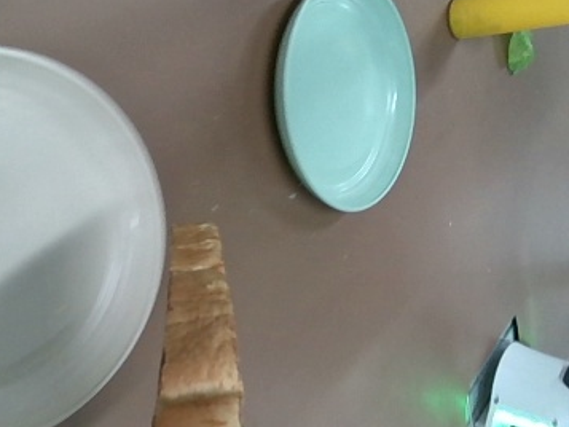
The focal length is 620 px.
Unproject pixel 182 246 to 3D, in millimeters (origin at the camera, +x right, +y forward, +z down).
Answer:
(-33, 200, 11)

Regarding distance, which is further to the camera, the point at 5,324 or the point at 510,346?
the point at 510,346

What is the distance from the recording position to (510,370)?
3.010 feet

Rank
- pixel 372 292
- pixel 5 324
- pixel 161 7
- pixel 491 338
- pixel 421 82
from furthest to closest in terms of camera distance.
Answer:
pixel 491 338 → pixel 421 82 → pixel 372 292 → pixel 161 7 → pixel 5 324

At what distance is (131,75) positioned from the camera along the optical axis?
38.7 cm

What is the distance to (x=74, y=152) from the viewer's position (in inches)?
13.82

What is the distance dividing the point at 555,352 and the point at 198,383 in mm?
1213

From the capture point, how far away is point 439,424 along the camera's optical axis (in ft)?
2.610

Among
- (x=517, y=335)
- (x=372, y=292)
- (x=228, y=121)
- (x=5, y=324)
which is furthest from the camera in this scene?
(x=517, y=335)

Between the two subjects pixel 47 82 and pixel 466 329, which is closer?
pixel 47 82

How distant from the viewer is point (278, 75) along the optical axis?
47.6cm

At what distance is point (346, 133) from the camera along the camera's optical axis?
574mm

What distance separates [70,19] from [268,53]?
0.178 metres

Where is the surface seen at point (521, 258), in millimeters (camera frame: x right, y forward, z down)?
(378, 1011, 73)

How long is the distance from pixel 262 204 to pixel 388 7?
23.2 cm

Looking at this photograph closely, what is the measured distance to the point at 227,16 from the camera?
0.452m

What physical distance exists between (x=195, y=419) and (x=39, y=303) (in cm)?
24.1

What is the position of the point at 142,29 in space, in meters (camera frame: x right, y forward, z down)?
(-0.091, 0.392, -0.118)

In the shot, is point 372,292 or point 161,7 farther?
point 372,292

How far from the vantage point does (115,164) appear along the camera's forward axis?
14.43 inches

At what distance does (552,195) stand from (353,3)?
710mm

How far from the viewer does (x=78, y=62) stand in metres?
0.357

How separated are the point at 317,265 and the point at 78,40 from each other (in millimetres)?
294
